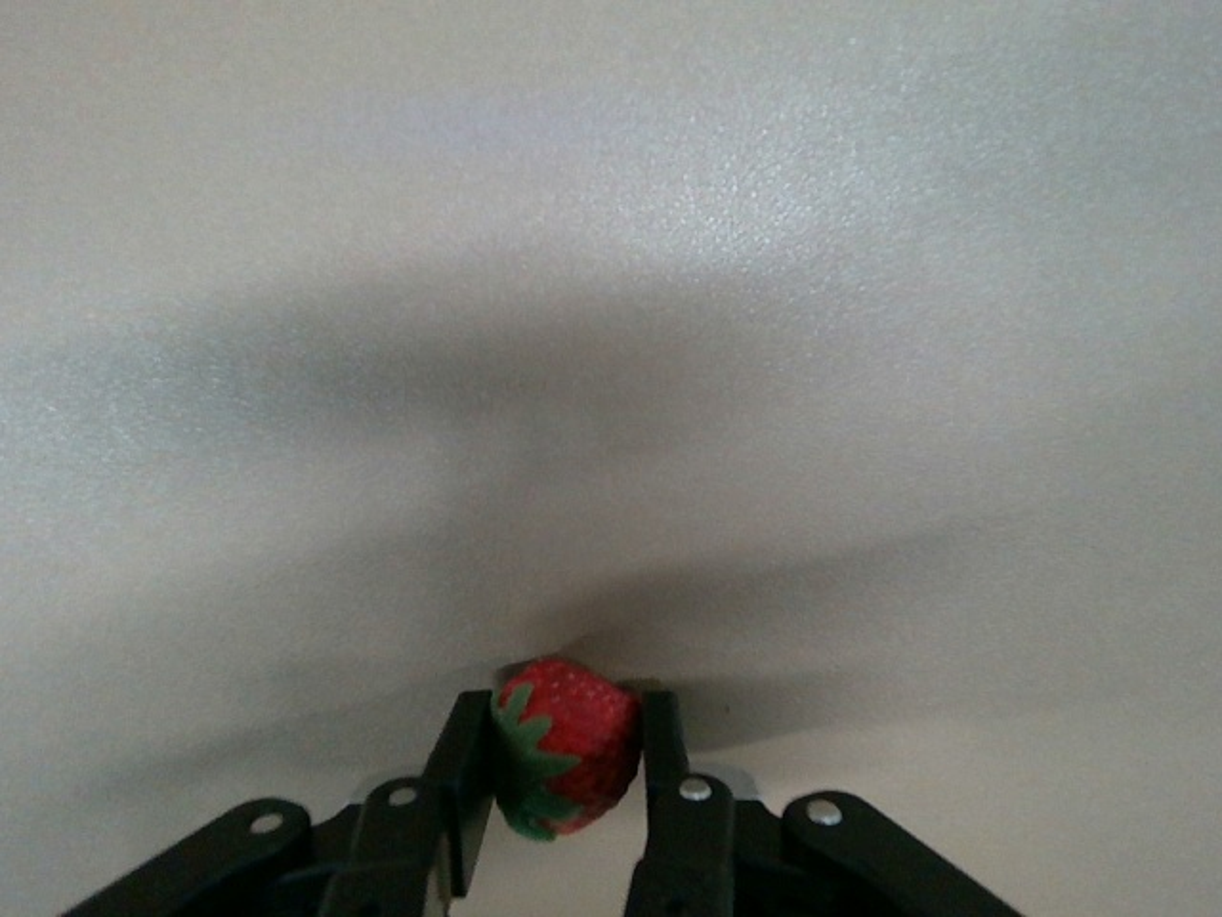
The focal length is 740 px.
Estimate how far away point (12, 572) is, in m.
0.157
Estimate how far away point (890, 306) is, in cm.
14.1
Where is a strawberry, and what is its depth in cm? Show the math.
Position in the image: (566, 725)
Edges: (563, 659), (572, 832)
Apparent span = sqrt((572 - 563)^2 + (832 - 659)^2) = 173 px
Actual span: about 3.2 cm
Distance = focal length * actual span / apparent span = 740 * 3.2 / 173 = 13.7 cm
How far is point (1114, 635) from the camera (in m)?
0.156
